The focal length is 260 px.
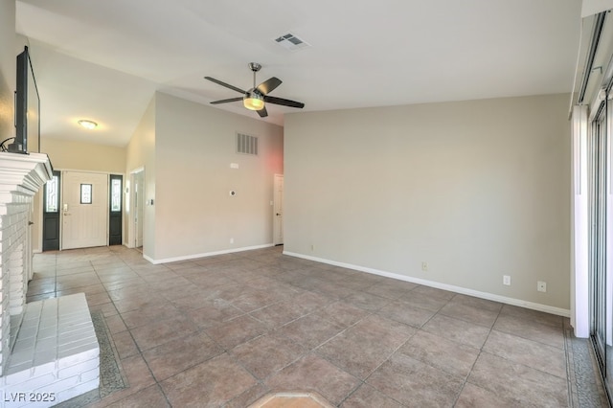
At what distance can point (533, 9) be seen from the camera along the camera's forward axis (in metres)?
2.08

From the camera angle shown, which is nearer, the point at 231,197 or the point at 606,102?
the point at 606,102

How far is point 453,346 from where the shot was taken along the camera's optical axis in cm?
252

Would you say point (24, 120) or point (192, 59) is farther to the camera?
point (192, 59)

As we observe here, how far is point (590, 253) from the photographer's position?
103 inches

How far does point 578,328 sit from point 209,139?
6573 millimetres

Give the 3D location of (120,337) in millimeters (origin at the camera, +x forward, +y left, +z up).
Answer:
(2572, 1841, -1320)

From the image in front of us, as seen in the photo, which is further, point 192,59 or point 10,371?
point 192,59

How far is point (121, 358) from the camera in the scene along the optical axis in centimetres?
224

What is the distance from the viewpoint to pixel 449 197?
4.02 m

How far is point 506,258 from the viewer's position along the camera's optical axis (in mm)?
3598

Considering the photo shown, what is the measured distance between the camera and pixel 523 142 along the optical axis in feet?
11.4

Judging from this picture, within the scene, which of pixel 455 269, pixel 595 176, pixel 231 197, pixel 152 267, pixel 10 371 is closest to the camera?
pixel 10 371

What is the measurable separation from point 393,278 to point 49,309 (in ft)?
14.9

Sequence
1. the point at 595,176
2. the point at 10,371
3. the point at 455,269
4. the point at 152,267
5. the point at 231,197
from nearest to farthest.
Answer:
the point at 10,371 < the point at 595,176 < the point at 455,269 < the point at 152,267 < the point at 231,197

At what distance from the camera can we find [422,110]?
14.0 feet

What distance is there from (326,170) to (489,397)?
433cm

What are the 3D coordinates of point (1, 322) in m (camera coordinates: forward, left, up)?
(1.59, 1.87, -0.72)

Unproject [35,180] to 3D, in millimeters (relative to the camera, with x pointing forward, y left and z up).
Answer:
(2168, 2253, 195)

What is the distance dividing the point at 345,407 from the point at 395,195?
3.44 metres

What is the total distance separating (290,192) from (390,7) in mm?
4309

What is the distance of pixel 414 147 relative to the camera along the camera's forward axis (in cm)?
435

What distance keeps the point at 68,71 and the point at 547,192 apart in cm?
719
